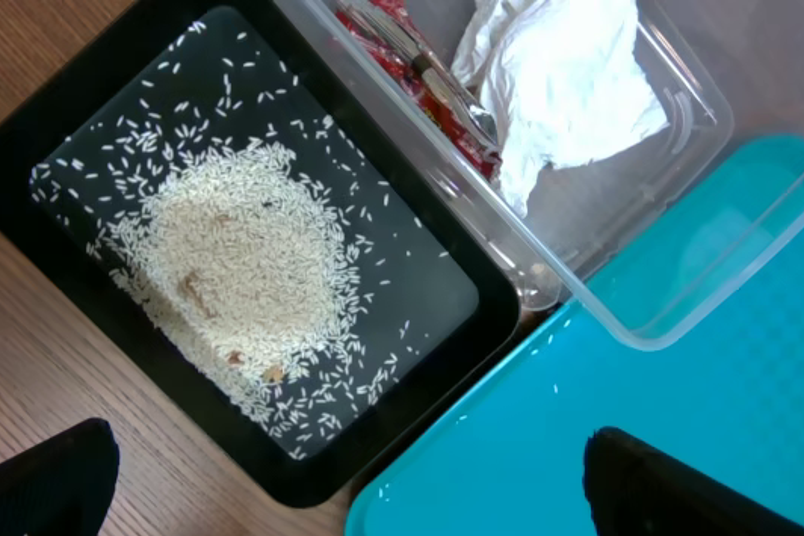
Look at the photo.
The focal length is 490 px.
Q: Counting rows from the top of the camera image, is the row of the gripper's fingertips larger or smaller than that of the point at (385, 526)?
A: smaller
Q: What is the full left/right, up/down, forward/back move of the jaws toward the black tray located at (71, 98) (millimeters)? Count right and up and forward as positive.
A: [-156, 40, 215]
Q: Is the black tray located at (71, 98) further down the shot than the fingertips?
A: no
